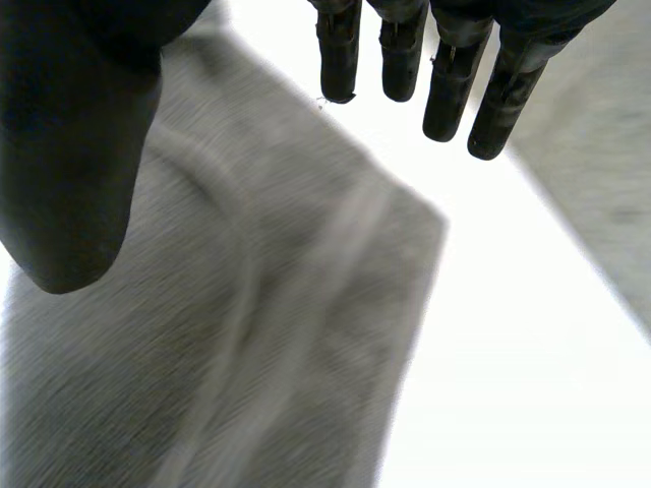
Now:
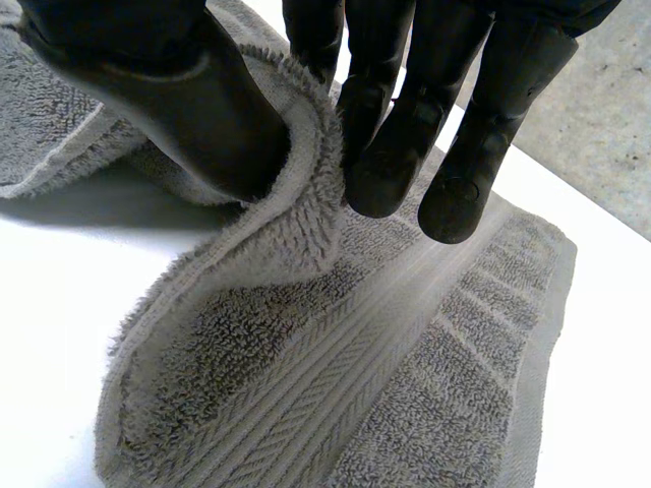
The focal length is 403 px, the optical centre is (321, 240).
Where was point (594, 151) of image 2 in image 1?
[593, 196]
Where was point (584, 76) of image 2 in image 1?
[607, 119]
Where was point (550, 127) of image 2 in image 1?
[560, 160]
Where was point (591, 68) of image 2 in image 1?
[616, 113]
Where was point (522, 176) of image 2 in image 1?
[514, 203]
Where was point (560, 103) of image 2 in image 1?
[577, 139]
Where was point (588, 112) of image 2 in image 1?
[600, 156]
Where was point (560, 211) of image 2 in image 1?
[537, 247]
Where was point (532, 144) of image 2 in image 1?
[539, 172]
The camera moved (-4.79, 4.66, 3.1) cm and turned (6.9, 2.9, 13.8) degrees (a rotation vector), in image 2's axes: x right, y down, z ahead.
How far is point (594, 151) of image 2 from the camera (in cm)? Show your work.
In image 1: (593, 196)
Lens distortion: small
Corrected for the turn = (593, 196) rotated by (-6.9, -2.9, -13.8) degrees = (549, 187)
Disparity in x = 549 - 594 = -45 px
Pixels from centre = 549 - 321 = 228 px
Depth = (focal length * move right - pixels from centre * move ahead) / disparity = (403 * (-4.79) - 228 * 3.1) / (-45) = (-1930.37 - 706.8) / (-45) = -2637.17 / (-45) = 58.6 cm
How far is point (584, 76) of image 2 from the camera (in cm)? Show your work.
In image 1: (607, 119)
Lens distortion: small
Corrected for the turn = (607, 119) rotated by (-6.9, -2.9, -13.8) degrees = (539, 115)
Disparity in x = 539 - 584 = -45 px
Pixels from centre = 539 - 321 = 218 px
Depth = (focal length * move right - pixels from centre * move ahead) / disparity = (403 * (-4.79) - 218 * 3.1) / (-45) = (-1930.37 - 675.8) / (-45) = -2606.17 / (-45) = 57.9 cm
